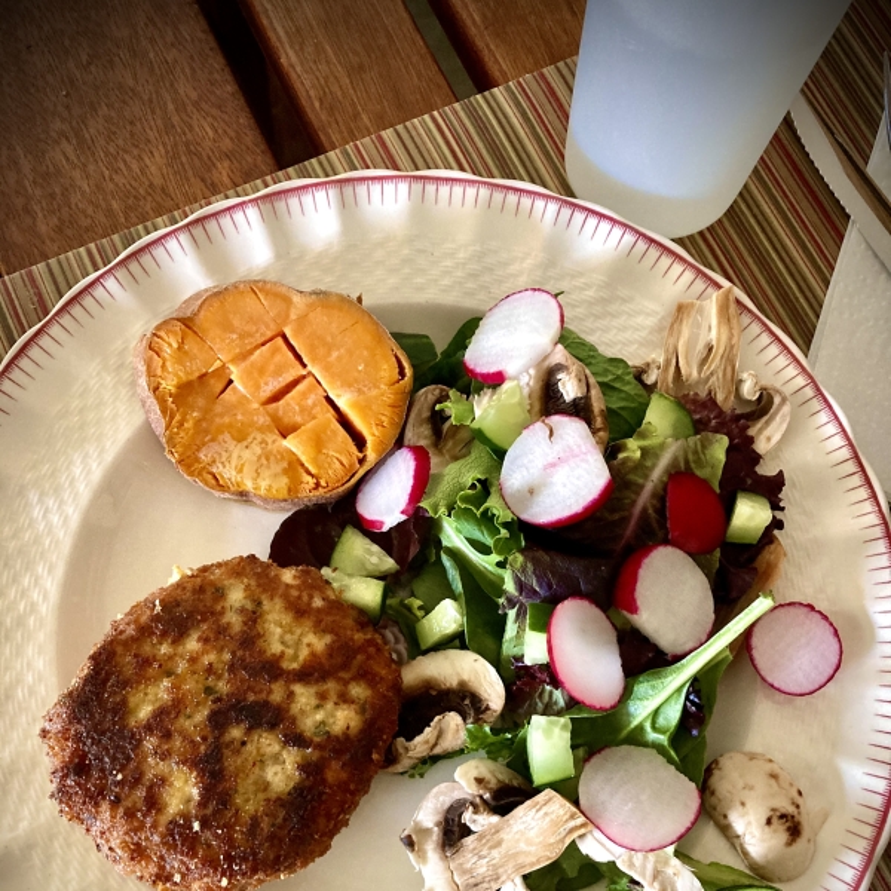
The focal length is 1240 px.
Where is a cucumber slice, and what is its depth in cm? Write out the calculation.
Position in the image: (361, 556)
Edge pixels: (334, 545), (395, 570)
Apparent span = √((395 − 334)² + (570 − 545)²) = 66 px
Physical span ≈ 1.7 cm
Distance from the camera = focal length × physical span / apparent span = 1240 × 1.7 / 66 = 31.9 cm
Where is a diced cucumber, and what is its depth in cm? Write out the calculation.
Position in the image: (502, 416)
Edge pixels: (489, 444), (519, 383)
Apparent span = √((519 − 489)² + (444 − 383)²) = 68 px
Physical span ≈ 1.7 cm
Distance from the camera = focal length × physical span / apparent span = 1240 × 1.7 / 68 = 31.0 cm
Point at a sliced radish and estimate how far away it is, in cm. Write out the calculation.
Position in the image: (637, 798)
Edge pixels: (582, 771), (692, 824)
Apparent span = √((692 − 582)² + (824 − 771)²) = 122 px
Physical span ≈ 2.8 cm
Distance from the camera = focal length × physical span / apparent span = 1240 × 2.8 / 122 = 28.5 cm
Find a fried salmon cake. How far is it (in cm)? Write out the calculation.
Position in the image: (224, 726)
Edge pixels: (85, 827), (367, 622)
Apparent span = √((367 − 85)² + (827 − 622)²) = 349 px
Physical span ≈ 8.1 cm
Distance from the camera = focal length × physical span / apparent span = 1240 × 8.1 / 349 = 28.8 cm
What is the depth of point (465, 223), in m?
0.34
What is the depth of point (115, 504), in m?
0.32
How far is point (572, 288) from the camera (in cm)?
33.9
